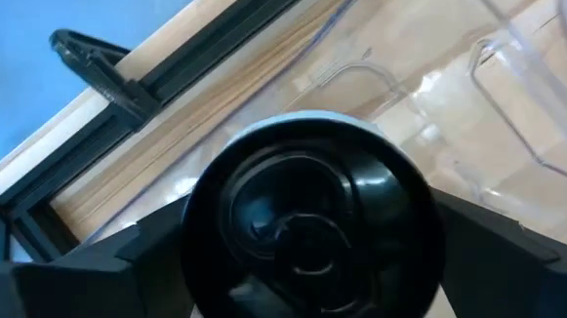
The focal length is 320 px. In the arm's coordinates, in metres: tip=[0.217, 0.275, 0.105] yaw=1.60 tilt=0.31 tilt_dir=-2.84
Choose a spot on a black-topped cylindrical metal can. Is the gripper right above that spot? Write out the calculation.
Black-topped cylindrical metal can: at (309, 215)
Where the gripper would land: (321, 200)
Offset right in the image ≈ -0.003 m
Offset up in the image ≈ 0.004 m
Image right, in the arm's axes = (cos(yaw), sin(yaw)) = (cos(1.60), sin(1.60)) = (-0.029, 1.000)
Image up, in the arm's axes = (-sin(yaw), cos(yaw)) = (-1.000, -0.029)
Move = offset right × image right + offset up × image up = -0.003 × (-0.029, 1.000) + 0.004 × (-1.000, -0.029) = (-0.004, -0.003) m
Target = tip + move = (0.217, 0.275) + (-0.004, -0.003) = (0.213, 0.272) m
Distance to move = √((-0.004)² + (-0.003)²) = 0.005 m
Lined up (within 0.02 m)? 0.005 < 0.02, so yes
